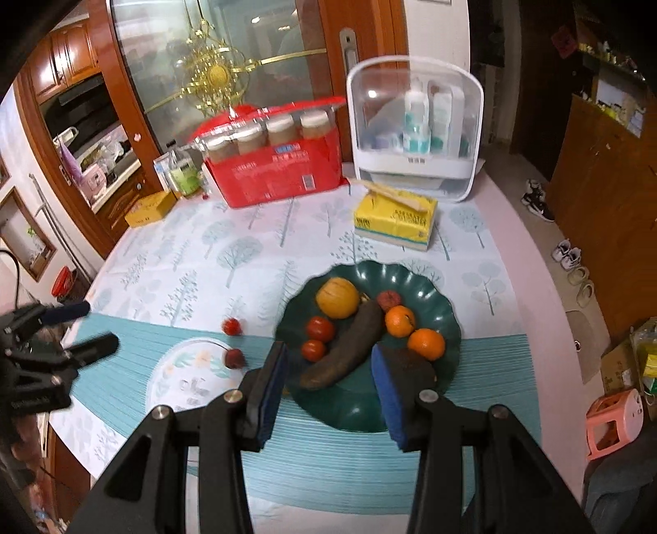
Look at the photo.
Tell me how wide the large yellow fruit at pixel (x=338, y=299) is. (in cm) 5.3 cm
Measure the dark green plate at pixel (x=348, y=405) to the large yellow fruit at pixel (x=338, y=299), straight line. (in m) 0.130 m
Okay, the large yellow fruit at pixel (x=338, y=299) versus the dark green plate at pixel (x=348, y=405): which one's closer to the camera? the dark green plate
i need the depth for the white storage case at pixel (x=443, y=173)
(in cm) 40.9 cm
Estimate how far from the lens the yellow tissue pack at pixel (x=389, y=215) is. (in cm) 39.0 cm
